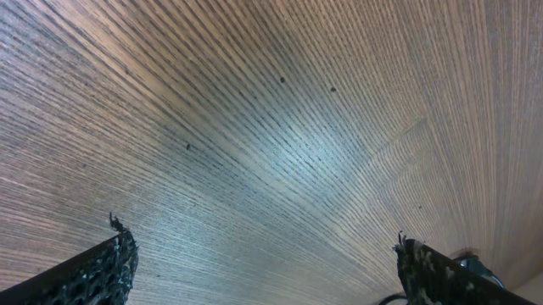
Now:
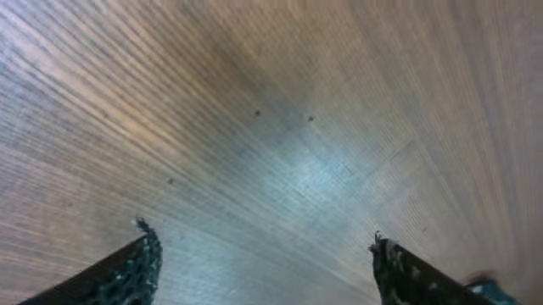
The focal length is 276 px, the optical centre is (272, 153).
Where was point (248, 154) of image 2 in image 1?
[267, 122]
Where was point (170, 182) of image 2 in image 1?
[187, 146]
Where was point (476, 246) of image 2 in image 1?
[462, 225]
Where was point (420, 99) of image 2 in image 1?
[438, 76]
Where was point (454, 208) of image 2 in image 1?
[450, 188]
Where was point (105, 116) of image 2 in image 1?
[127, 72]
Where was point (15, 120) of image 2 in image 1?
[29, 70]
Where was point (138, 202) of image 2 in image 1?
[154, 166]
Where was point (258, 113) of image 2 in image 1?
[283, 79]
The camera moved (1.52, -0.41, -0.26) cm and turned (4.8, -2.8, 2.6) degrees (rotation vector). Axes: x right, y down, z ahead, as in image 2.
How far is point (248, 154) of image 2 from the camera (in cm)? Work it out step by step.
In image 1: (267, 122)
Lens distortion: small
Without the rotation = (267, 122) rotated by (-4.8, 2.8, -2.6) degrees = (280, 145)
Parallax in x = 280 − 248 = 32 px
Pixels from centre = 280 − 272 = 8 px
Depth = (focal length × move right − pixels from centre × move ahead) / parallax = (276 × 1.52 − 8 × (-0.26)) / 32 = (419.52 − (-2.08)) / 32 = 421.6 / 32 = 13.2 cm
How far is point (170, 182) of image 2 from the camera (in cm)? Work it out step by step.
In image 1: (187, 146)
Lens distortion: small
Without the rotation = (187, 146) rotated by (-4.8, 2.8, -2.6) degrees = (202, 173)
Parallax in x = 202 − 170 = 32 px
Pixels from centre = 202 − 272 = -70 px
Depth = (focal length × move right − pixels from centre × move ahead) / parallax = (276 × 1.52 − (-70) × (-0.26)) / 32 = (419.52 − 18.2) / 32 = 401.32 / 32 = 12.5 cm
